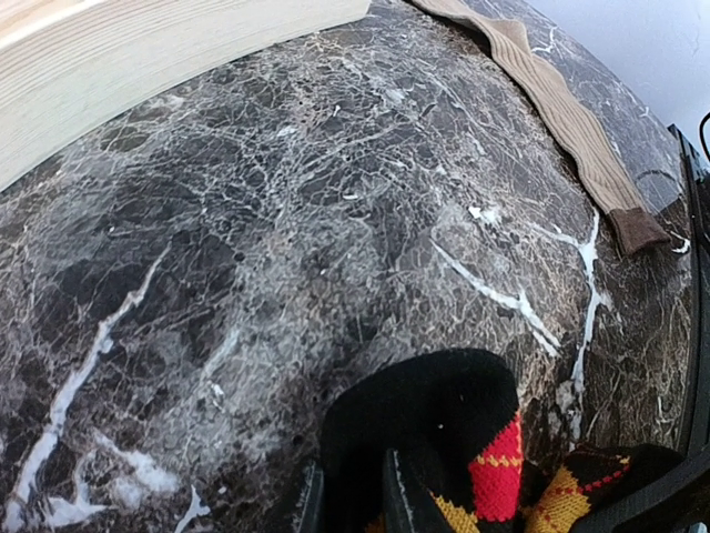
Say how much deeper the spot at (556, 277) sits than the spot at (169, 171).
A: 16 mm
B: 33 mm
B

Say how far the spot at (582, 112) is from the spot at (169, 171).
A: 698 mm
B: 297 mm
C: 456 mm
B

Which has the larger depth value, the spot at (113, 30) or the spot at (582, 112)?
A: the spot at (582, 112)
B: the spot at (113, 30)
A

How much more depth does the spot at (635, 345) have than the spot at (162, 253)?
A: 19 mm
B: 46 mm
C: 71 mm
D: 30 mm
B

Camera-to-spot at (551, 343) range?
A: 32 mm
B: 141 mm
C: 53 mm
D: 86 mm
B

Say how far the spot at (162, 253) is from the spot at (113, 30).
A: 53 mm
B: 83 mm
B

